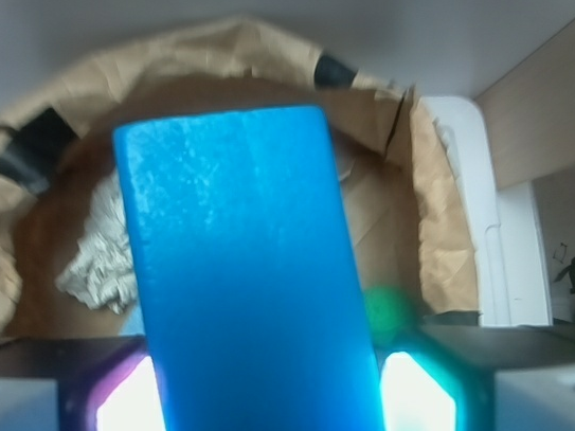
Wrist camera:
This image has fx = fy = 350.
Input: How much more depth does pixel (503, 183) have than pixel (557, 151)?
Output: 0.052 metres.
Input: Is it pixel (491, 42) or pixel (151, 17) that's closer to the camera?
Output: Pixel (151, 17).
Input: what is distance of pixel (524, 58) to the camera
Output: 0.235 metres.
